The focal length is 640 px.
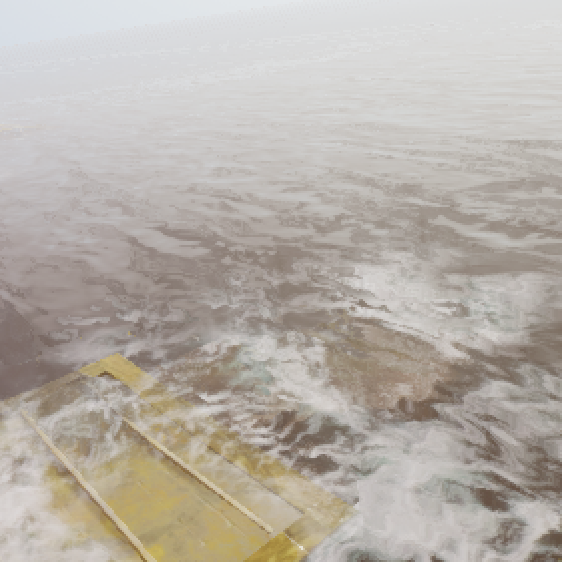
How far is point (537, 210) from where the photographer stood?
2172cm

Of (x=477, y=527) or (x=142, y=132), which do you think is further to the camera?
(x=142, y=132)

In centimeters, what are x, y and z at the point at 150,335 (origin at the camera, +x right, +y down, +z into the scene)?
(-342, 140, 1628)

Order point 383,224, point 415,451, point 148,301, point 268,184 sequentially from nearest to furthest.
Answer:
1. point 415,451
2. point 148,301
3. point 383,224
4. point 268,184

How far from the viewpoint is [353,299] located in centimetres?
1698

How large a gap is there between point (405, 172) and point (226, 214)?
323 inches

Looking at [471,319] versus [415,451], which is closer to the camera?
[415,451]

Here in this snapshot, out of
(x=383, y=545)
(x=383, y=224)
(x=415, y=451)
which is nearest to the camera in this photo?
(x=383, y=545)

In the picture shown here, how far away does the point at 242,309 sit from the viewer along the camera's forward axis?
17.1 metres

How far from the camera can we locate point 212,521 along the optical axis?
907cm

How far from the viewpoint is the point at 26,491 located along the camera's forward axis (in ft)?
32.5

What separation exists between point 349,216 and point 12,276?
476 inches

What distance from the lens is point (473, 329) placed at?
589 inches

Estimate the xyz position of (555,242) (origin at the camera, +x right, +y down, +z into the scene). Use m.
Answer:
(7.83, -1.15, 19.12)

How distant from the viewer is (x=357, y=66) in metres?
68.1

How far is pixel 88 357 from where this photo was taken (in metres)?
15.5

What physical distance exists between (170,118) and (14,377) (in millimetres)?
39059

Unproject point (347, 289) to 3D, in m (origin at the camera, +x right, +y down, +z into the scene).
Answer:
(1.75, 0.22, 17.58)

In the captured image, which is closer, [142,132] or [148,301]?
[148,301]

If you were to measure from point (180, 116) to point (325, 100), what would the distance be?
11.8 metres

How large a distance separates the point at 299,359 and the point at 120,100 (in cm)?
6050

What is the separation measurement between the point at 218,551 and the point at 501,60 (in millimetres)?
57994

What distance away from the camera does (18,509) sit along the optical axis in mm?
9533
